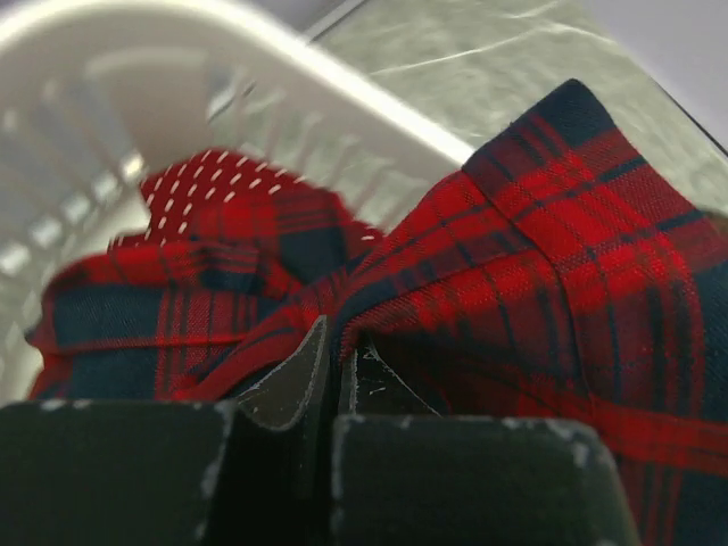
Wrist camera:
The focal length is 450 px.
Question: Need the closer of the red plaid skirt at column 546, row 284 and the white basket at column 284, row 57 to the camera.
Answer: red plaid skirt

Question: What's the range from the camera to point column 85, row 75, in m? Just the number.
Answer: 0.209

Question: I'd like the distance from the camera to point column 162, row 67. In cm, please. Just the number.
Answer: 22.5

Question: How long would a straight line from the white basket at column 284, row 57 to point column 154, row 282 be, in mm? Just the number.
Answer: 134

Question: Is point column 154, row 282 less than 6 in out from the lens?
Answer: no

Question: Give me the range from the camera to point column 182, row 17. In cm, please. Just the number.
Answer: 20.2

